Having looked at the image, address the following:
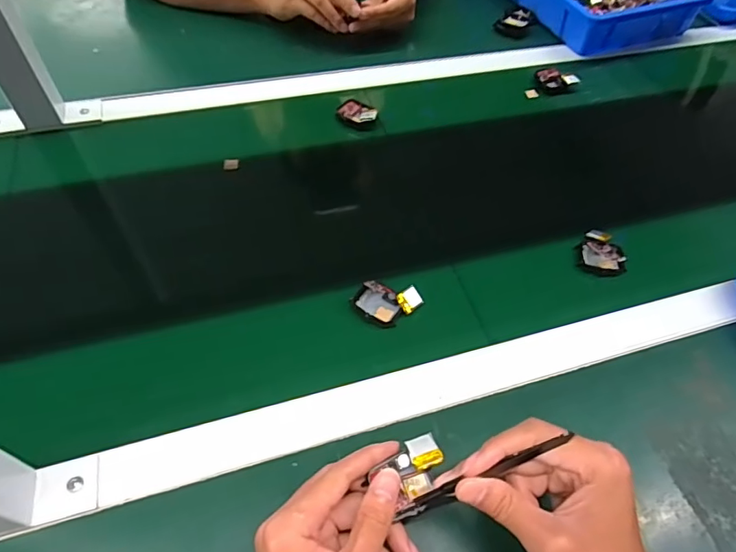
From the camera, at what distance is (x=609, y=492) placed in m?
0.277

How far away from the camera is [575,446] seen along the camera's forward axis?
0.290 meters

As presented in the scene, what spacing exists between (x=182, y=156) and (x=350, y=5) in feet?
1.124

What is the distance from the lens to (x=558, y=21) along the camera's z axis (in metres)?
0.733

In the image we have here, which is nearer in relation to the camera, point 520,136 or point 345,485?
point 345,485

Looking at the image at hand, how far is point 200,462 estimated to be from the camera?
37.7cm

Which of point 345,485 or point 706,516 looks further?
point 706,516

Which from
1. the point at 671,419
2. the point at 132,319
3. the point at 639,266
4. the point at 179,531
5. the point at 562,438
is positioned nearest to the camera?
the point at 562,438

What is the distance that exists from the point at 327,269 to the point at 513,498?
2.290 ft

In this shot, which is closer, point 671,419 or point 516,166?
point 671,419

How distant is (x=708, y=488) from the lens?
0.370 m

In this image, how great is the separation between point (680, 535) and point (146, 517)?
0.377m

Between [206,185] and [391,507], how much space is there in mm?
669

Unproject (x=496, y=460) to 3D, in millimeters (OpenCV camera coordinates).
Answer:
(76, 108, 292)

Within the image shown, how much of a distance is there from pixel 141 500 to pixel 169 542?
38mm

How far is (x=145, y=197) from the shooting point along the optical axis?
2.599ft

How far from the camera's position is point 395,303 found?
0.460 m

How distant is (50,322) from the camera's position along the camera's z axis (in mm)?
782

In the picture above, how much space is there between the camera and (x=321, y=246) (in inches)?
37.42

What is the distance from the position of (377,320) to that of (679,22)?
702 millimetres

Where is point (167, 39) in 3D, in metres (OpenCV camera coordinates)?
(-0.290, -0.344, 0.748)

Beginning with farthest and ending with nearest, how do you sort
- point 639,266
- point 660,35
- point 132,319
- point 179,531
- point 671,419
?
point 132,319 > point 660,35 > point 639,266 > point 671,419 > point 179,531

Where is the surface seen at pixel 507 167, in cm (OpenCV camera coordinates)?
(22.4, -17.3, 79.3)
